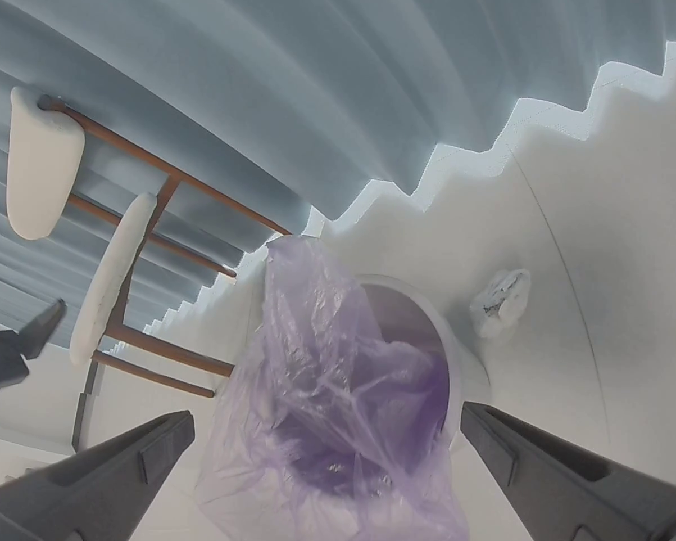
How far from the camera would you say point (109, 50) is? Report lengths in cm. Tell me briefly.
Answer: The depth is 32 centimeters.
how far away is point (536, 414) from the camera in this shot
Report lengths in cm. Tell me briefly.
Answer: Around 32 centimeters.
Depth-wise, which is further back, point (508, 217) or point (75, 216)? Tell me briefly.
Answer: Point (75, 216) is farther.
